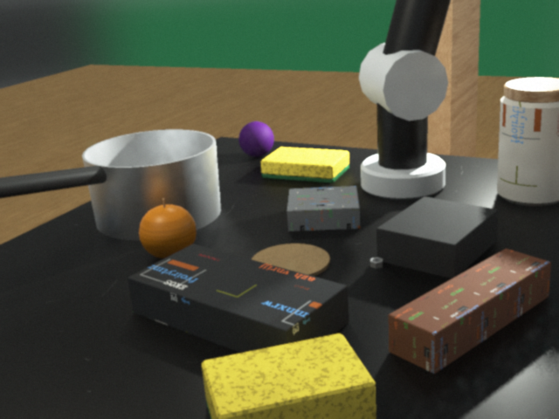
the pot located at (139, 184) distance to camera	33.7 inches.
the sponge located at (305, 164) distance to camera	41.0 inches.
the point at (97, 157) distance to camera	37.8 inches.
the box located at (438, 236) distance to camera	29.1 inches.
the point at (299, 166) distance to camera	41.2 inches.
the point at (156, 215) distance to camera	31.6 inches.
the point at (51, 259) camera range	33.4 inches.
